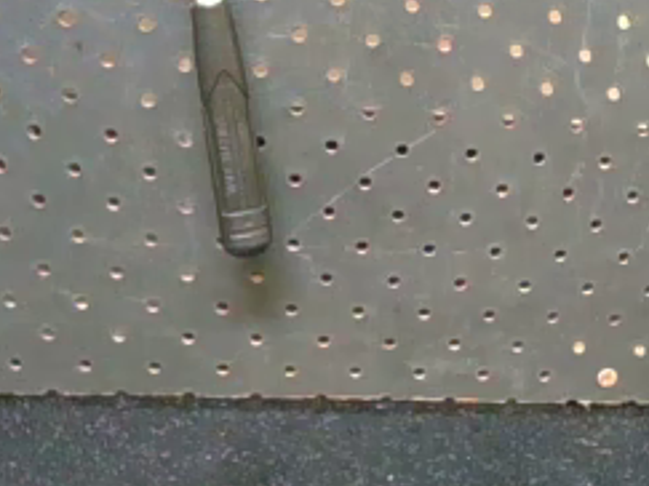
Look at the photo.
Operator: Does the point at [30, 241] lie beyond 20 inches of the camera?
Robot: no
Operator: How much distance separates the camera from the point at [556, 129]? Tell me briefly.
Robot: Maybe 12.4 inches.
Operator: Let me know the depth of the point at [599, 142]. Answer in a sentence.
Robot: I'd say 12.4 inches.
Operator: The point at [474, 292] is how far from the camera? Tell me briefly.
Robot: Roughly 13.2 inches from the viewpoint.
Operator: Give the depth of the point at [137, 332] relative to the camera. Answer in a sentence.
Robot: That's 13.6 inches.
